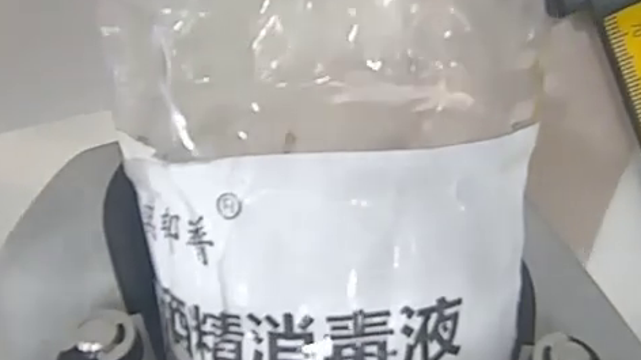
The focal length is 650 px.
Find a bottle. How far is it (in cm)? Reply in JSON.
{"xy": [323, 23], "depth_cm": 8.2}
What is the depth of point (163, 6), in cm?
8.6
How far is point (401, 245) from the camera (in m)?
0.086
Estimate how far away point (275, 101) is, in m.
0.083
